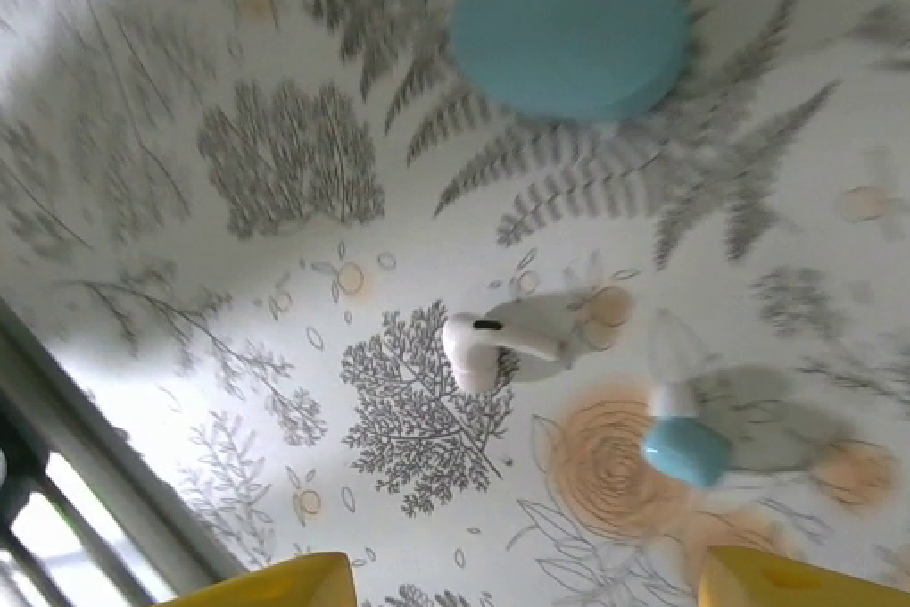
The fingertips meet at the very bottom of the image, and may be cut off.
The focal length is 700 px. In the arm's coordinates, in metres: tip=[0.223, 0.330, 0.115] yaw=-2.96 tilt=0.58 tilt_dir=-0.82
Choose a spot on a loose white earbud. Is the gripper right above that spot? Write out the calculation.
Loose white earbud: at (511, 338)
Spot straight below the gripper: (646, 465)
Gap right in the picture ≈ -0.033 m
Gap up in the picture ≈ 0.035 m
Picture right, in the arm's axes = (cos(yaw), sin(yaw)) = (cos(-2.96), sin(-2.96)) = (-0.984, -0.181)
Picture up, in the arm's axes = (-sin(yaw), cos(yaw)) = (0.181, -0.984)
Move = gap right * picture right + gap up * picture up = -0.033 * (-0.984, -0.181) + 0.035 * (0.181, -0.984) = (0.039, -0.028) m
Target = tip + move = (0.223, 0.330) + (0.039, -0.028) = (0.262, 0.302) m
Distance to move = sqrt(0.039^2 + (-0.028)^2) = 0.048 m
Lined up (within 0.02 m)? 0.048 >= 0.02, so no
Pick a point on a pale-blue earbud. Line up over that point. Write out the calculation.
Pale-blue earbud: at (678, 436)
Spot straight below the gripper: (646, 465)
Gap right in the picture ≈ 0.011 m
Gap up in the picture ≈ 0.009 m
Picture right, in the arm's axes = (cos(yaw), sin(yaw)) = (cos(-2.96), sin(-2.96)) = (-0.984, -0.181)
Picture up, in the arm's axes = (-sin(yaw), cos(yaw)) = (0.181, -0.984)
Move = gap right * picture right + gap up * picture up = 0.011 * (-0.984, -0.181) + 0.009 * (0.181, -0.984) = (-0.009, -0.011) m
Target = tip + move = (0.223, 0.330) + (-0.009, -0.011) = (0.214, 0.319) m
Distance to move = sqrt((-0.009)^2 + (-0.011)^2) = 0.014 m
Lined up already (within 0.02 m)? 0.014 < 0.02, so yes
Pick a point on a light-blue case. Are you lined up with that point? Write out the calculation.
Light-blue case: at (566, 29)
Spot straight below the gripper: (646, 465)
Gap right in the picture ≈ -0.012 m
Gap up in the picture ≈ 0.108 m
Picture right, in the arm's axes = (cos(yaw), sin(yaw)) = (cos(-2.96), sin(-2.96)) = (-0.984, -0.181)
Picture up, in the arm's axes = (-sin(yaw), cos(yaw)) = (0.181, -0.984)
Move = gap right * picture right + gap up * picture up = -0.012 * (-0.984, -0.181) + 0.108 * (0.181, -0.984) = (0.031, -0.104) m
Target = tip + move = (0.223, 0.330) + (0.031, -0.104) = (0.254, 0.226) m
Distance to move = sqrt(0.031^2 + (-0.104)^2) = 0.109 m
Lined up (within 0.02 m)? 0.109 >= 0.02, so no
